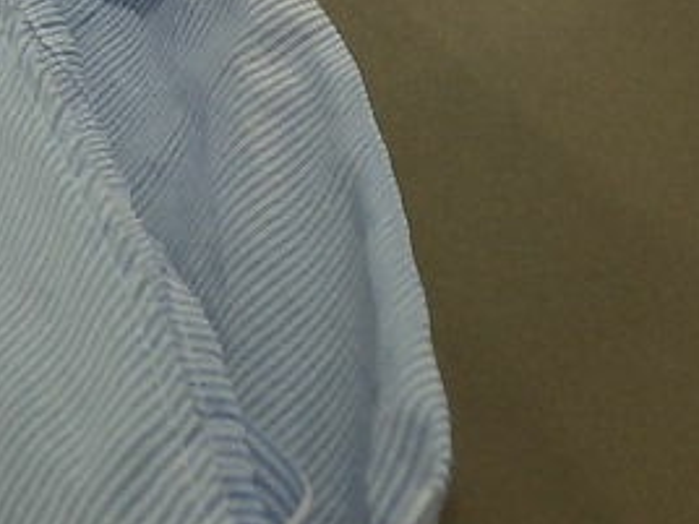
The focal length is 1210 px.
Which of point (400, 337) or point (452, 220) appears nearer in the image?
point (400, 337)

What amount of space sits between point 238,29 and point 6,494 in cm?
10.7

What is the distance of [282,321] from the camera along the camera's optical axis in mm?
236

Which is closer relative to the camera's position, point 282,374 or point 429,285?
point 282,374

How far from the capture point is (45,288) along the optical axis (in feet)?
0.736

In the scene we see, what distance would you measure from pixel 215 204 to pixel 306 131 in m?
0.024

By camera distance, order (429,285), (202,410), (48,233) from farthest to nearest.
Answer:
(429,285) → (48,233) → (202,410)

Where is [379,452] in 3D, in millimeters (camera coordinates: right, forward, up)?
(5, 205, -31)

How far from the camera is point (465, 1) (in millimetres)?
278

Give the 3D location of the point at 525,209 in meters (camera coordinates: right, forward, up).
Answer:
(0.037, 0.261, 0.011)

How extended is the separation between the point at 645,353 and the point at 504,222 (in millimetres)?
38

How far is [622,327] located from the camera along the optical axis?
0.827 feet

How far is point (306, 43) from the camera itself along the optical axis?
9.82 inches

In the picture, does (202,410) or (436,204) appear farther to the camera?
(436,204)

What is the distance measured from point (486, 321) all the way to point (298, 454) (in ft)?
0.171

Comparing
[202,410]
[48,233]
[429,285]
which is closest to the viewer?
[202,410]

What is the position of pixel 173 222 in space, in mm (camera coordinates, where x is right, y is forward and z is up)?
(-38, 258, 8)

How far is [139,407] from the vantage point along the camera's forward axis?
209 mm

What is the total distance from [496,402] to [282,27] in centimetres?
8.8

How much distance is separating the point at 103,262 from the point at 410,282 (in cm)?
5.7

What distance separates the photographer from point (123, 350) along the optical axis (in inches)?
8.43

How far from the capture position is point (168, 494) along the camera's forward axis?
0.202 meters

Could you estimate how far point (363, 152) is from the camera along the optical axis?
24.0 centimetres
